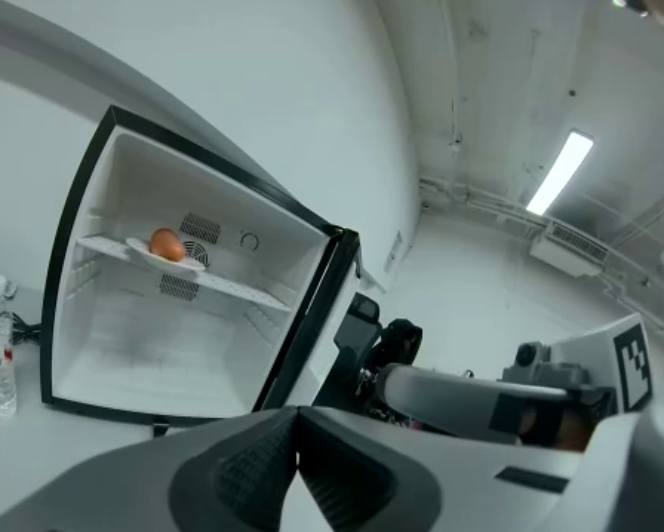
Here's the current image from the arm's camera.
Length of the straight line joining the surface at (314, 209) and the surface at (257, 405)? Approximately 1.10 m.
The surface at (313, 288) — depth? Approximately 0.42 m.
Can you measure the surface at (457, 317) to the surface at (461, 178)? Approximately 1.88 m.
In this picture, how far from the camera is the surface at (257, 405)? Approximately 0.39 m.
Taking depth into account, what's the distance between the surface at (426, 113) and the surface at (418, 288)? Approximately 2.33 m.
